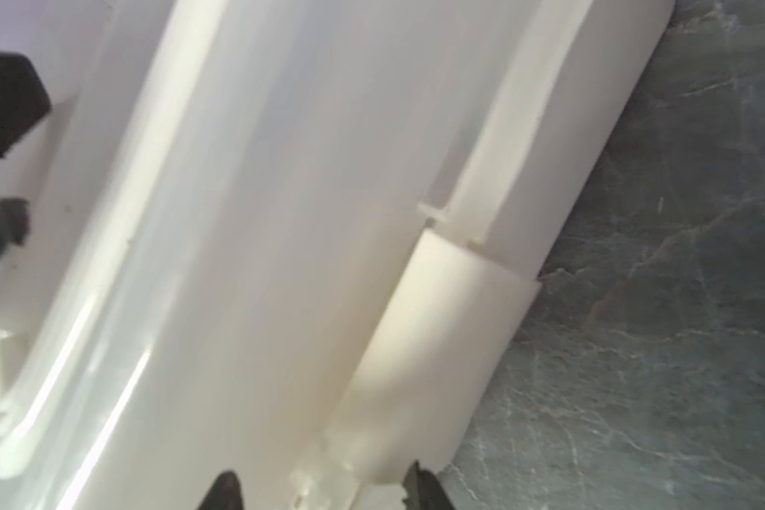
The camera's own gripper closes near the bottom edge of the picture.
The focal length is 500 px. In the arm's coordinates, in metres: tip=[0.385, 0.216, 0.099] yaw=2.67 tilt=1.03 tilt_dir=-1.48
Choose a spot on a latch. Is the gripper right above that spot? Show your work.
Latch: pixel (438, 341)
Going straight down, the gripper lands at: (507, 475)
Offset right in the picture ~ 0.022 m (as if seen from straight overhead; perspective puts the point's pixel left of the landing spot)
Offset up in the picture ~ 0.028 m
Picture right, in the arm's axes = (cos(yaw), sin(yaw)) = (cos(2.67), sin(2.67)) = (-0.891, 0.454)
Picture up, in the arm's axes = (-sin(yaw), cos(yaw)) = (-0.454, -0.891)
Move = offset right * picture right + offset up * picture up = 0.022 * (-0.891, 0.454) + 0.028 * (-0.454, -0.891) = (-0.032, -0.015) m
Goal = tip + move = (0.385, 0.216) + (-0.032, -0.015) = (0.353, 0.201) m
Length of the move = sqrt((-0.032)**2 + (-0.015)**2) = 0.035 m
Lined up (within 0.02 m)? 0.035 >= 0.02, so no
